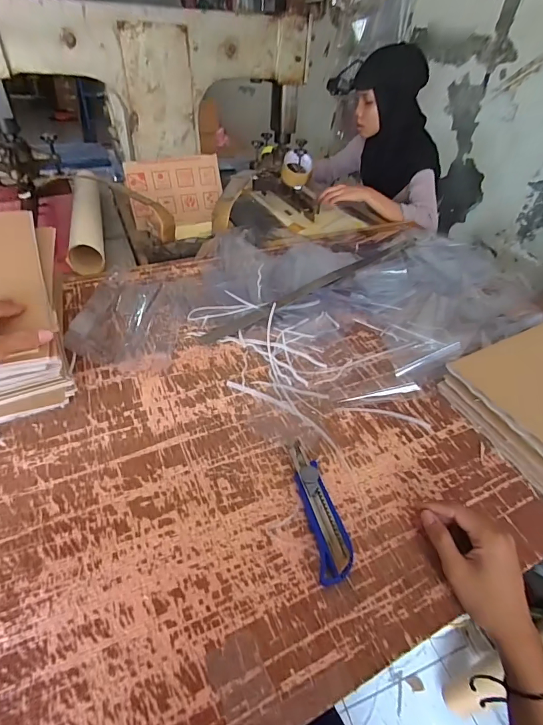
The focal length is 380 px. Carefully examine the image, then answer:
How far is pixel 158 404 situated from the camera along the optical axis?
20.95 inches

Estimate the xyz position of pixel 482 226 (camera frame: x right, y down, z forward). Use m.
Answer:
(0.737, -0.472, 1.321)

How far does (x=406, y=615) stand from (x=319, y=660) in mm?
96

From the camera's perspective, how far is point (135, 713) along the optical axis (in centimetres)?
30.4

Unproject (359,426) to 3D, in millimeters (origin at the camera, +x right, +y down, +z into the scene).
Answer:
(122, 89, 528)

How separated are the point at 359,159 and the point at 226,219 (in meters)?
0.701

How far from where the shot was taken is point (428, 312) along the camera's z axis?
647mm

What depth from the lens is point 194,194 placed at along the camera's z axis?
1.007 metres

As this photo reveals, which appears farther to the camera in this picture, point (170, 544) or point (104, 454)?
point (104, 454)

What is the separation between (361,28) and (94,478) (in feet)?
5.885

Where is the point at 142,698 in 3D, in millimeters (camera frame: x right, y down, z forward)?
(-106, 275, 310)

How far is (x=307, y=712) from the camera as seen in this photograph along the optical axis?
31.3 cm

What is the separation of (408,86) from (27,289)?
1.176 metres

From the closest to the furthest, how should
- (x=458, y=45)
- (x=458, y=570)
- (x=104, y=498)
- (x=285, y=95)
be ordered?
(x=458, y=570), (x=104, y=498), (x=285, y=95), (x=458, y=45)

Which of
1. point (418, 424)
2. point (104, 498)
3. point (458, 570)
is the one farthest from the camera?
point (418, 424)

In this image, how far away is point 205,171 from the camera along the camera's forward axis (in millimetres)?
1000

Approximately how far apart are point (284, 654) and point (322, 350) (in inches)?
16.06

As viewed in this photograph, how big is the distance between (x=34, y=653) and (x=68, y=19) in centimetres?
104.2

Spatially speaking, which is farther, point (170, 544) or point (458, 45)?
point (458, 45)

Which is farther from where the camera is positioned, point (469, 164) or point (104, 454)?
point (469, 164)

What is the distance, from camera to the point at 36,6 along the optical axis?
2.366 ft

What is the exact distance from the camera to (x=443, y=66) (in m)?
1.296

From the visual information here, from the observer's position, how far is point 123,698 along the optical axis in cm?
30.9
